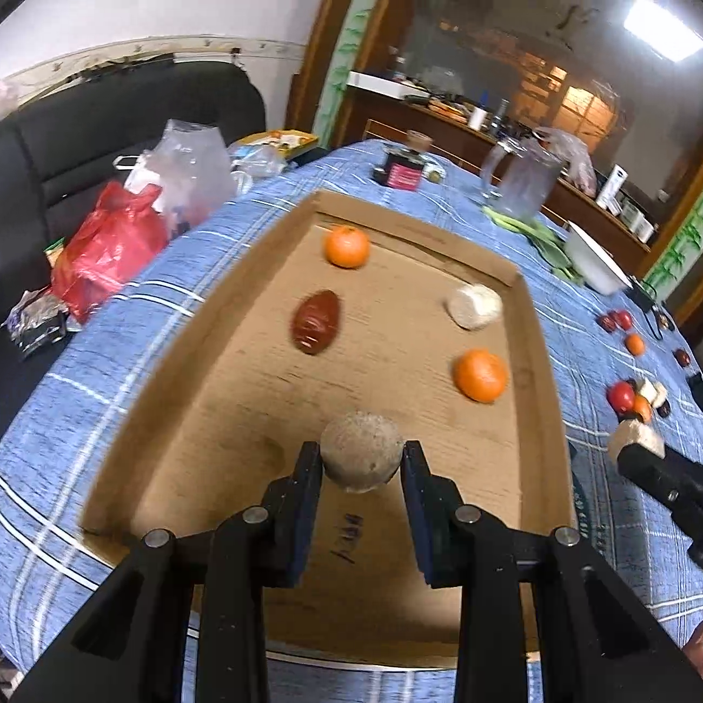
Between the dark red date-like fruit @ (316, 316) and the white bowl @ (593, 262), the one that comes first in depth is the dark red date-like fruit.
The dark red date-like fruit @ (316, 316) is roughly three centimetres across.
